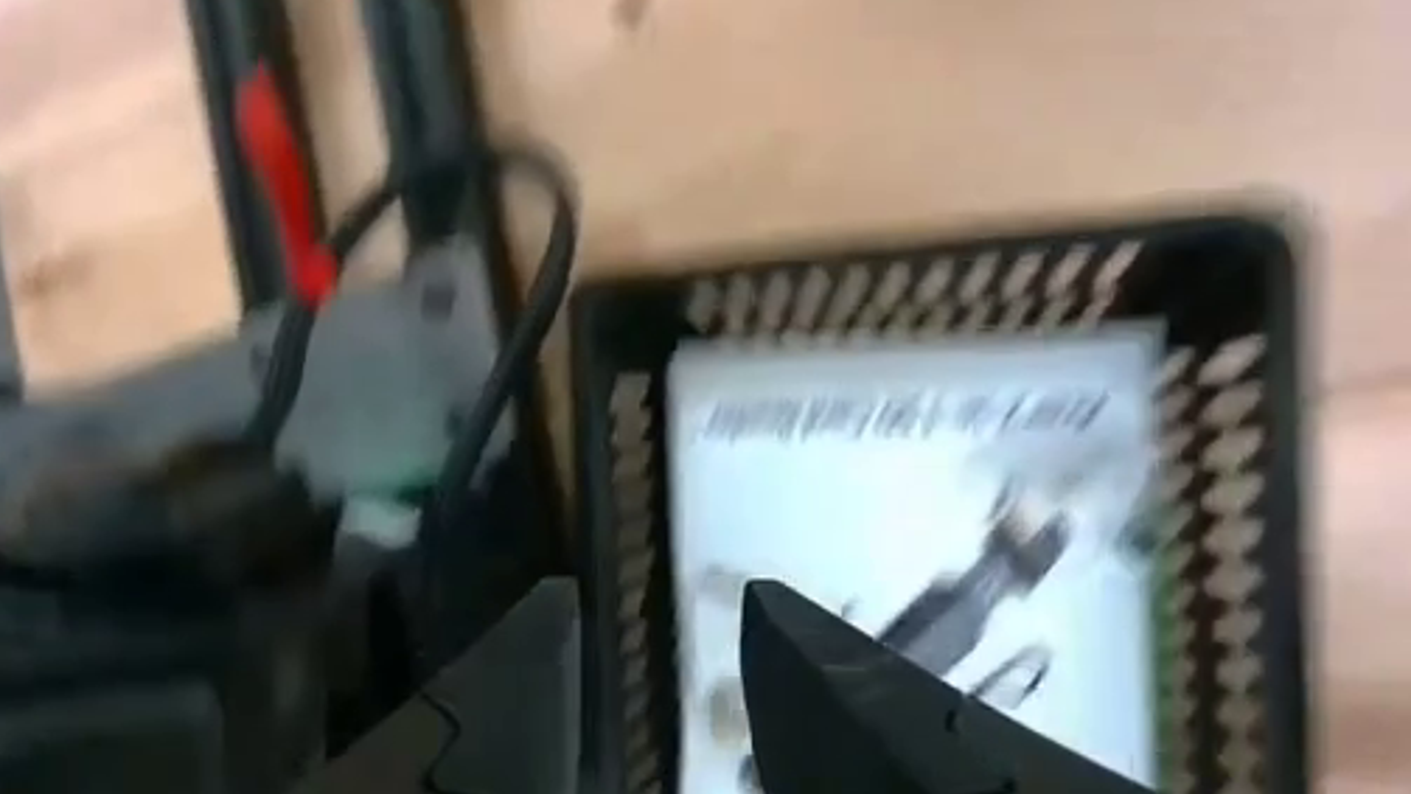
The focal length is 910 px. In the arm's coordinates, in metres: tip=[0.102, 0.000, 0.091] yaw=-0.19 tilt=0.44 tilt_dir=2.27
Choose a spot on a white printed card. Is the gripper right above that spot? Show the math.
White printed card: at (882, 509)
Spot straight below the gripper: (785, 509)
Error right in the image: about 0.021 m
Error up in the image: about 0.000 m
Image right, in the arm's axes = (cos(yaw), sin(yaw)) = (cos(-0.19), sin(-0.19)) = (0.982, -0.189)
Image up, in the arm's axes = (-sin(yaw), cos(yaw)) = (0.189, 0.982)
Move = error right * image right + error up * image up = 0.021 * (0.982, -0.189) + 0.000 * (0.189, 0.982) = (0.021, -0.004) m
Goal = tip + move = (0.102, 0.000) + (0.021, -0.004) = (0.123, -0.004) m
Length of the move = sqrt(0.021^2 + (-0.004)^2) = 0.021 m
Lined up (within 0.02 m)? 0.021 >= 0.02, so no
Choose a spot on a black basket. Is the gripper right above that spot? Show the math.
Black basket: at (1207, 509)
Spot straight below the gripper: (785, 509)
Error right in the image: about 0.085 m
Error up in the image: about 0.002 m
Image right, in the arm's axes = (cos(yaw), sin(yaw)) = (cos(-0.19), sin(-0.19)) = (0.982, -0.189)
Image up, in the arm's axes = (-sin(yaw), cos(yaw)) = (0.189, 0.982)
Move = error right * image right + error up * image up = 0.085 * (0.982, -0.189) + 0.002 * (0.189, 0.982) = (0.084, -0.014) m
Goal = tip + move = (0.102, 0.000) + (0.084, -0.014) = (0.186, -0.014) m
Length of the move = sqrt(0.084^2 + (-0.014)^2) = 0.085 m
Lined up (within 0.02 m)? 0.085 >= 0.02, so no
